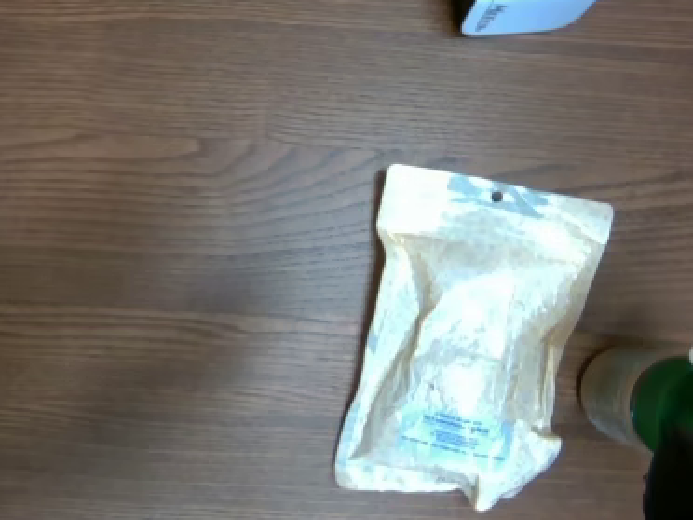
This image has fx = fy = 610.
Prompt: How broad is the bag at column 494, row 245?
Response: 0.133 m

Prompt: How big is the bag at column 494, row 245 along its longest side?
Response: 0.220 m

